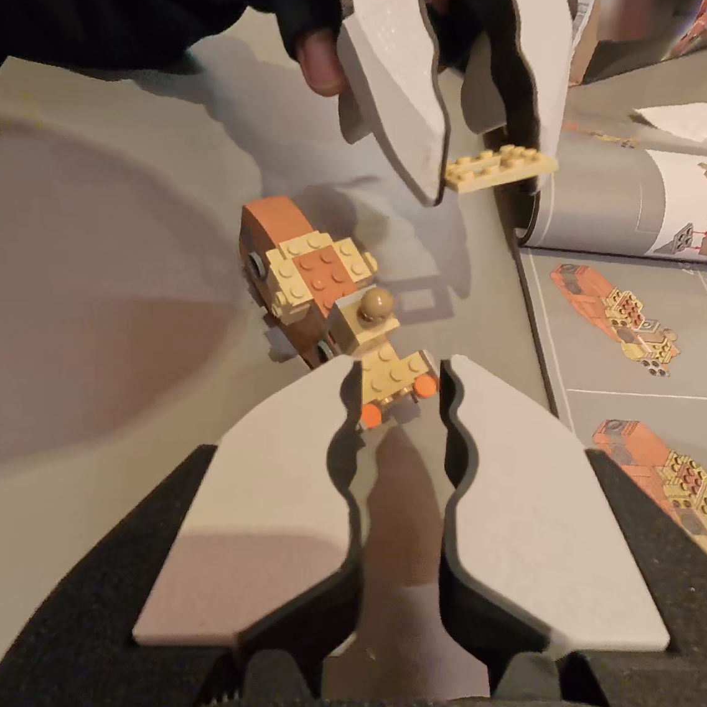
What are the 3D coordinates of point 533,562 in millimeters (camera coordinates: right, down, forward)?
(26, 31, 68)

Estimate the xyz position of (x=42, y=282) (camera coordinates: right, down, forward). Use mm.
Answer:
(-125, -26, 224)

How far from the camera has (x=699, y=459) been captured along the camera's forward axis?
19.3 cm

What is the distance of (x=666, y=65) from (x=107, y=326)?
0.487 metres

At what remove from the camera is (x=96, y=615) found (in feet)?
0.214

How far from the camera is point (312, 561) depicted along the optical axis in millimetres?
71

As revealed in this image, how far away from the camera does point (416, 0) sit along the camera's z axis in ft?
0.521

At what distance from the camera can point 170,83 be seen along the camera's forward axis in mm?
325

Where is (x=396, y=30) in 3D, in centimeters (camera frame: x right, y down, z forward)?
(1.4, -9.3, 15.6)

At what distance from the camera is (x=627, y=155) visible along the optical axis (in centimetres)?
25.5

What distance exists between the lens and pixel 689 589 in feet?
0.203

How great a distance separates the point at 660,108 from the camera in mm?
361

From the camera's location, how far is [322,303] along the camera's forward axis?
0.174 meters
